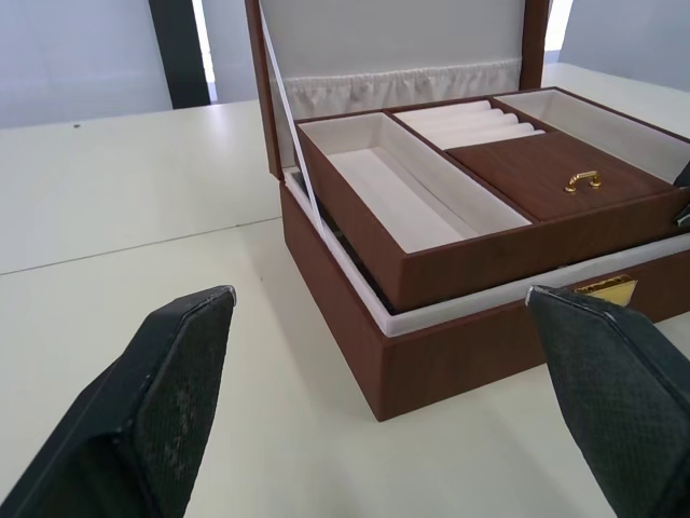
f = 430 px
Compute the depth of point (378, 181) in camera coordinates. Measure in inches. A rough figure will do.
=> 10
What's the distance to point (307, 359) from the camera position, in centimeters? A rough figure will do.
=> 23
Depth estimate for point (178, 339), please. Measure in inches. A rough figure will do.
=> 3
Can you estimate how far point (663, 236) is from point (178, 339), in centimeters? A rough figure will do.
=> 23
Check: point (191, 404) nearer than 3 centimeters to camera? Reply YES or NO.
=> NO
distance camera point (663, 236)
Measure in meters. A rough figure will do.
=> 0.21
